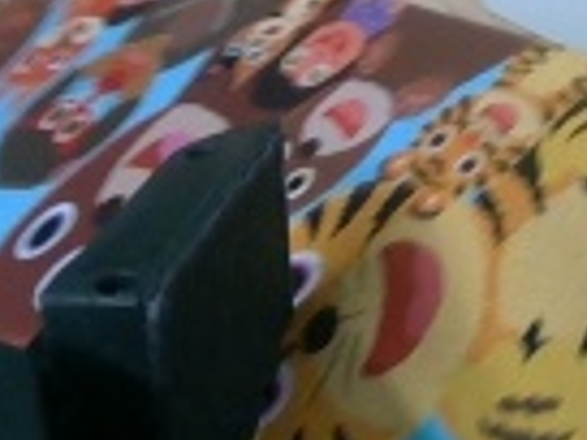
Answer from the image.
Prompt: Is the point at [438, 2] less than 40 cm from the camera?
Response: yes

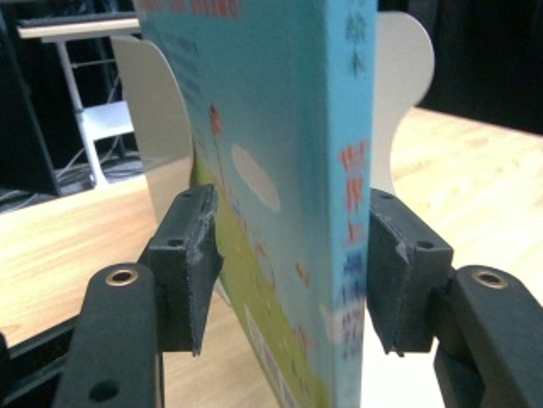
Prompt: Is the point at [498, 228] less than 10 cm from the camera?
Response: no

